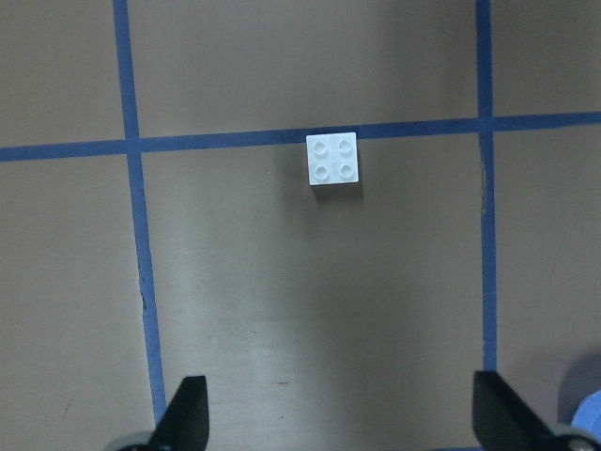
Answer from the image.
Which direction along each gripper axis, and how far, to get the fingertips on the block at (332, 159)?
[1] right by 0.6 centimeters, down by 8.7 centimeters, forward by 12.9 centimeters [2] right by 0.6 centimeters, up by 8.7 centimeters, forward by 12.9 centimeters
[2] right by 0.6 centimeters, up by 8.7 centimeters, forward by 12.9 centimeters

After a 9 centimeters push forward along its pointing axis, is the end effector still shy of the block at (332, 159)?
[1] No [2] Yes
[2] Yes

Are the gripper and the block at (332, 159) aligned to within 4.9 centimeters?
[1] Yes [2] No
[2] No

